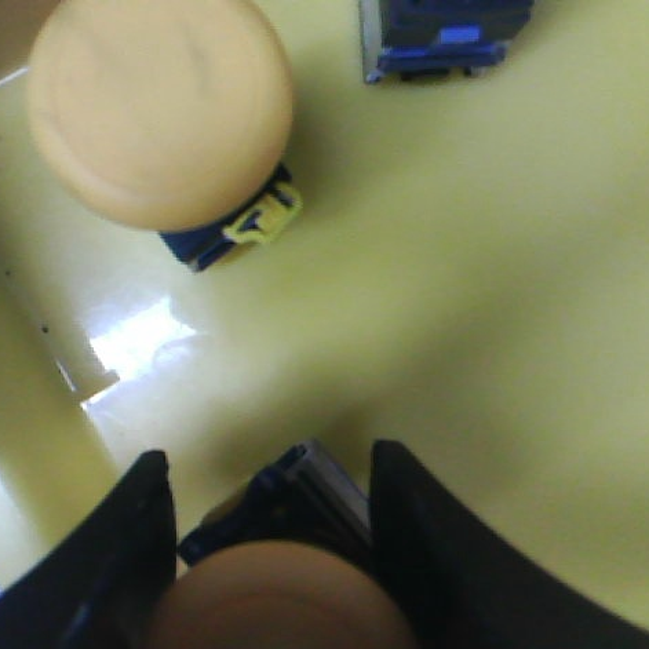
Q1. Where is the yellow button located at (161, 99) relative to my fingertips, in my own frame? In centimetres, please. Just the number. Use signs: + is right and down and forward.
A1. -1.7, -6.6, 0.2

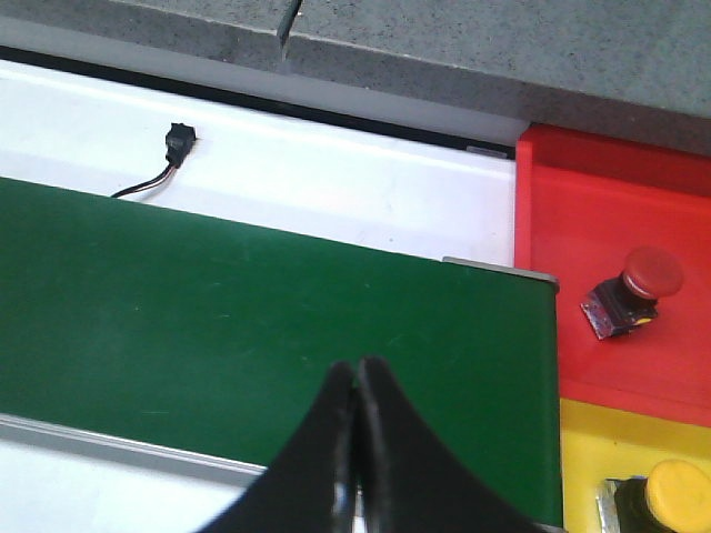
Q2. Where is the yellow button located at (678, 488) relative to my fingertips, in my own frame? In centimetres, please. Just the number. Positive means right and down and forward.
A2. 16.9, 14.8, 13.3

